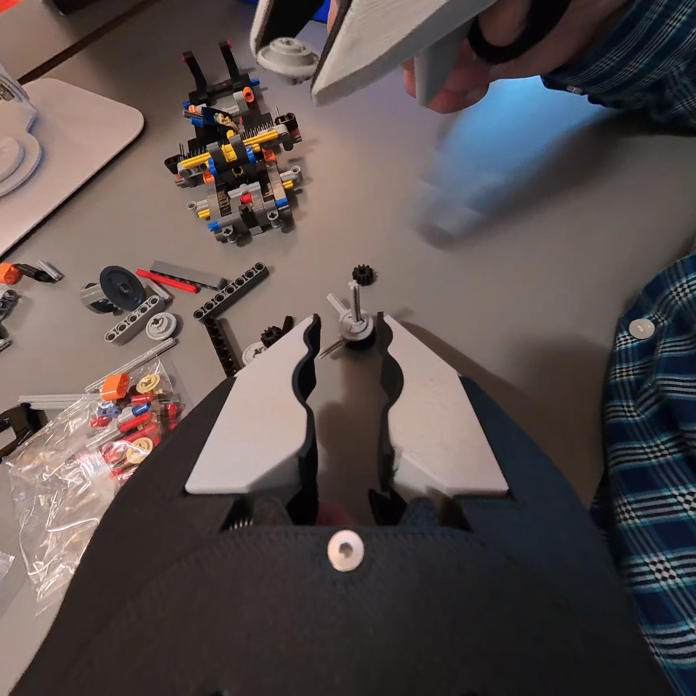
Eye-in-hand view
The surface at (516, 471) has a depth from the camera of 66mm.
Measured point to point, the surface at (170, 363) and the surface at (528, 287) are 223mm apart.
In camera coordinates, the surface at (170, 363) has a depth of 177mm.
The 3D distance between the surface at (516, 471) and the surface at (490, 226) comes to 181mm.
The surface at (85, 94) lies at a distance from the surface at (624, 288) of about 478mm.
